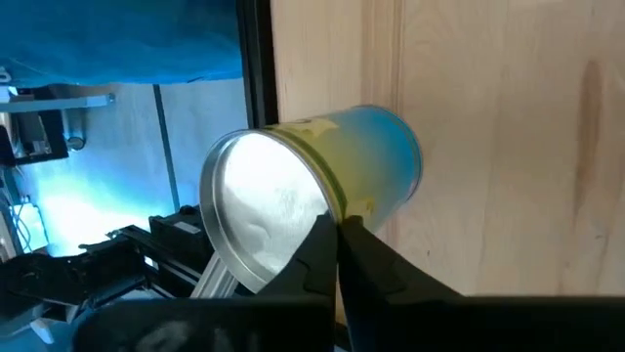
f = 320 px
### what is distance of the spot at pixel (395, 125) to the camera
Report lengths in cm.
15.4 centimetres

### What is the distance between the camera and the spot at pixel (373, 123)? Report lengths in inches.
5.6 inches

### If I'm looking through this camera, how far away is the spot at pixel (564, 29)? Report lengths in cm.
11.7 centimetres

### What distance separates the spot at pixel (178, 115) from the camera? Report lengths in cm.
139.2 centimetres

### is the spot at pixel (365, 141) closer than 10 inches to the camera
Yes

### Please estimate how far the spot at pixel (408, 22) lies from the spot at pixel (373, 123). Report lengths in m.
0.053 metres

